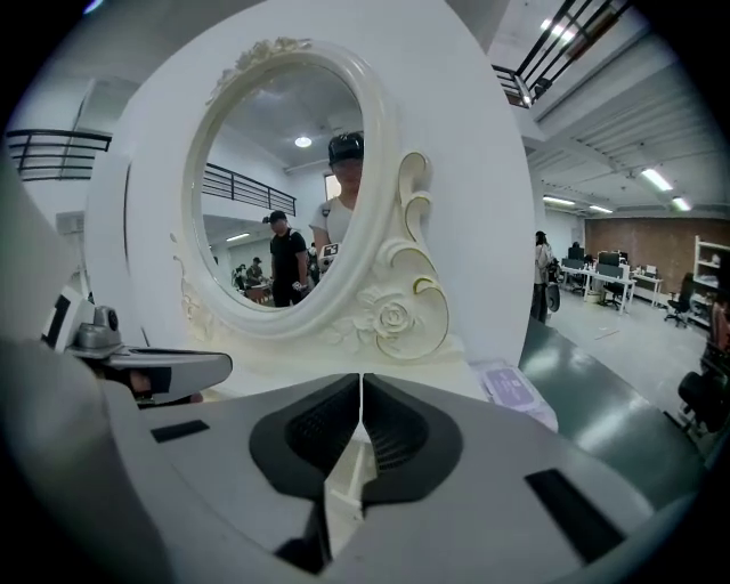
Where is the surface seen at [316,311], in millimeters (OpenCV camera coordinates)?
(-71, 33, 252)

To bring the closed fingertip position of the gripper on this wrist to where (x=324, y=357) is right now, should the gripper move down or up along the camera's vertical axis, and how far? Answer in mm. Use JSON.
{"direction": "down", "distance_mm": 44}

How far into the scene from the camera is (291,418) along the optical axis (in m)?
0.055

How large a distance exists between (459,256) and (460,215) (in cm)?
4.9

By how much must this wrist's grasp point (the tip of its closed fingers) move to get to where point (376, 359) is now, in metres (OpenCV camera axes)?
(0.025, 0.045, 0.126)

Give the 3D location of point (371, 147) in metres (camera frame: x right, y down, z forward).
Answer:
(0.009, -0.184, 0.185)

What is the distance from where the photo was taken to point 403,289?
199 mm

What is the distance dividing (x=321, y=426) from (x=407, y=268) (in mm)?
168

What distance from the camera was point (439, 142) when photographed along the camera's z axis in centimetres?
15.8

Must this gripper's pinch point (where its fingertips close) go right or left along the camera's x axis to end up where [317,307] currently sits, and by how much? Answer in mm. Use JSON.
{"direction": "left", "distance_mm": 62}

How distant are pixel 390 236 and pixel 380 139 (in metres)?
0.134

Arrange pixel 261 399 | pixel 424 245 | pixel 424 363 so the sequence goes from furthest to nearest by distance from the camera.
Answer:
pixel 424 363, pixel 424 245, pixel 261 399

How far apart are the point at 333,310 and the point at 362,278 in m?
0.065

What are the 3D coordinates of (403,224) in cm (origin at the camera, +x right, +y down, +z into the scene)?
(4.4, -7.4, 18.4)

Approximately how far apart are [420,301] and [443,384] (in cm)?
12.8

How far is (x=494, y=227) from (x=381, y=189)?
0.508 ft

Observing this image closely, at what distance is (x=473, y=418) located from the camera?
53mm

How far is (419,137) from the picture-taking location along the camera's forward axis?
6.14 inches

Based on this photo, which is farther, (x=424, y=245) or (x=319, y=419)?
(x=424, y=245)

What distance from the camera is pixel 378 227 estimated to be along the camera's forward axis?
8.43 inches

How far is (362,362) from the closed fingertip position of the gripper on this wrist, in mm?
140

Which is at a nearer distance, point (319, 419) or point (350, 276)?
point (319, 419)

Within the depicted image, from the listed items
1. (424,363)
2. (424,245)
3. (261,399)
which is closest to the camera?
(261,399)

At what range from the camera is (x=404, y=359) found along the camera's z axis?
22.3cm

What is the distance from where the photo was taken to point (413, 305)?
0.670ft

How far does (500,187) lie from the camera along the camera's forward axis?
0.577ft

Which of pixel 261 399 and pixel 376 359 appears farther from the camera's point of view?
pixel 376 359
